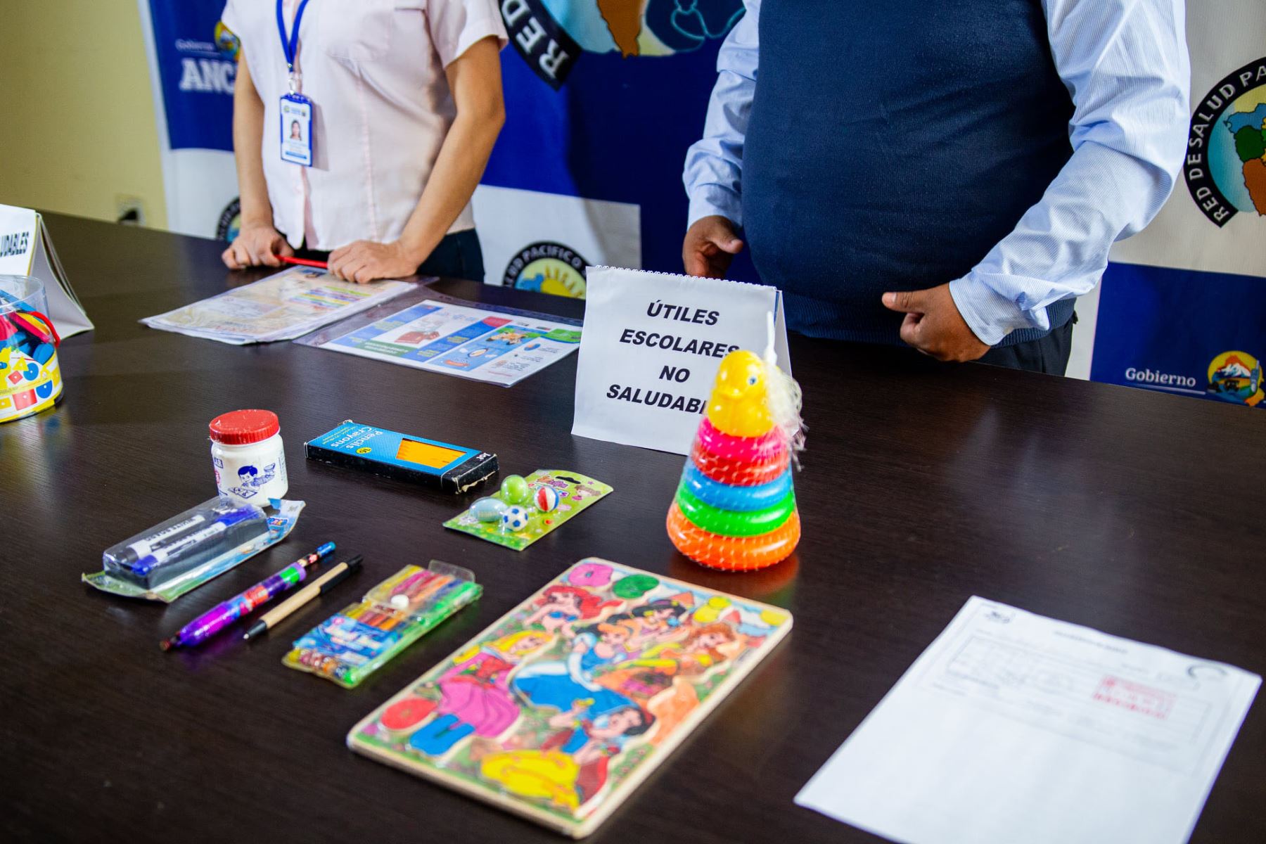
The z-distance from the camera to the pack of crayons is 117 centimetres.
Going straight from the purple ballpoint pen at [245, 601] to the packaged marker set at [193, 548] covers 9 centimetres.
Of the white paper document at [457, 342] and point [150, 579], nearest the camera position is point [150, 579].
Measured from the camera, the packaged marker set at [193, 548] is 125 centimetres away.
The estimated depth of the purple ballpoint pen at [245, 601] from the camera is 119 centimetres.
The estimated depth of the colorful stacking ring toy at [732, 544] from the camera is 123 centimetres.
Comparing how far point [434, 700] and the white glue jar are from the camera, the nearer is point [434, 700].
